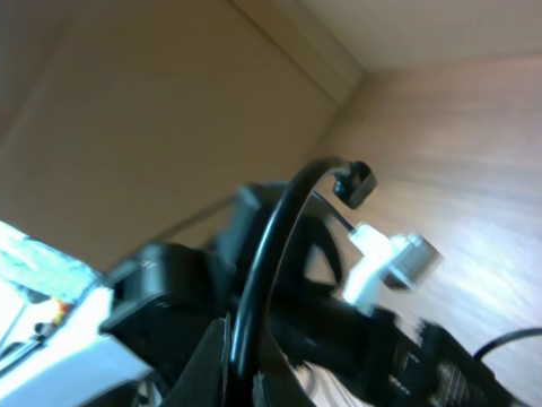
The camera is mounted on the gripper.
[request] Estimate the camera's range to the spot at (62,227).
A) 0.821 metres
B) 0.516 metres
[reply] A
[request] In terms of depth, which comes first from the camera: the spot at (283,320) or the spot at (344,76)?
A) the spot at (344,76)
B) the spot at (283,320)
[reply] B
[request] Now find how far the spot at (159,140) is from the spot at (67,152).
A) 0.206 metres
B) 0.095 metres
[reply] A
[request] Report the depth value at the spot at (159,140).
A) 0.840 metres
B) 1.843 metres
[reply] A
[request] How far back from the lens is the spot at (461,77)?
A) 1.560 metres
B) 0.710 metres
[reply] B
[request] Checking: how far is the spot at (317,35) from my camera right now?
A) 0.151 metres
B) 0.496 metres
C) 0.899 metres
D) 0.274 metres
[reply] C
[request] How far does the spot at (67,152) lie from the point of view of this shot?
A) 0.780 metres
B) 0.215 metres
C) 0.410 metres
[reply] A
